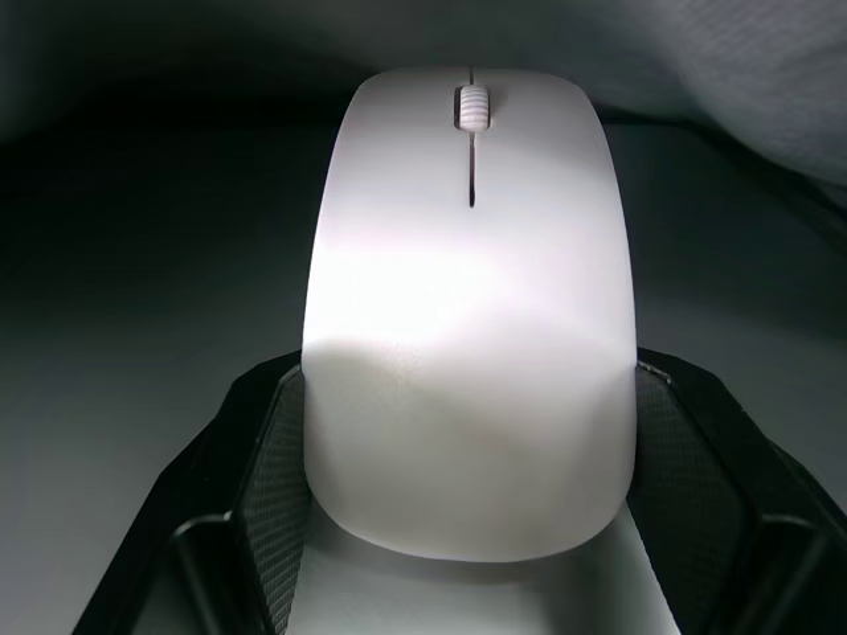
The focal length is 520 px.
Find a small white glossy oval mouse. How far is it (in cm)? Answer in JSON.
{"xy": [466, 303], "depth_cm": 7.6}
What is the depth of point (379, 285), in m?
0.078
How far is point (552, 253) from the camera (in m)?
0.079
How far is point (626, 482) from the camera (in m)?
0.078
